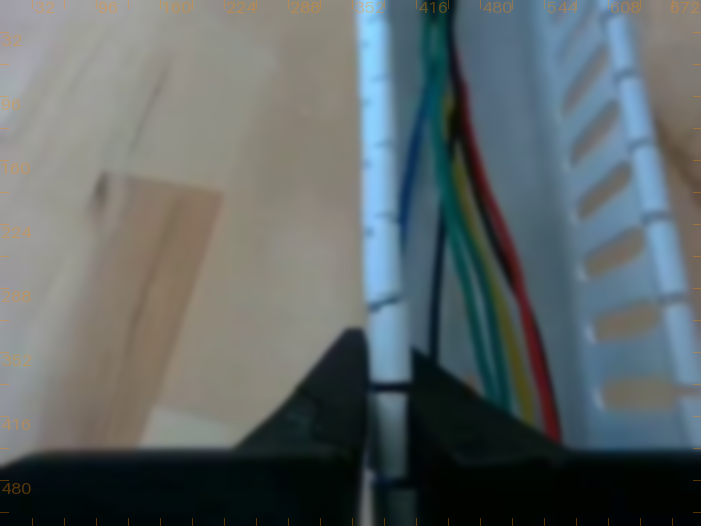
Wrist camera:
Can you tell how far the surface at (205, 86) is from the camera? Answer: 7.1 inches
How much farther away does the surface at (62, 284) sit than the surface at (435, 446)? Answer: 3.5 inches
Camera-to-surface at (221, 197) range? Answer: 6.4 inches
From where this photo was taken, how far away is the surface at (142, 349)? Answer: 5.7 inches
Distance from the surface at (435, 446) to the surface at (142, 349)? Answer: 4.4 inches
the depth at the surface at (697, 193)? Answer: 6.5 inches
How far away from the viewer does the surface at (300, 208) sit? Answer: 6.4 inches
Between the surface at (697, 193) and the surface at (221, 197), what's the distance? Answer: 6.4 inches
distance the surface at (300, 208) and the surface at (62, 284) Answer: 3.3 inches
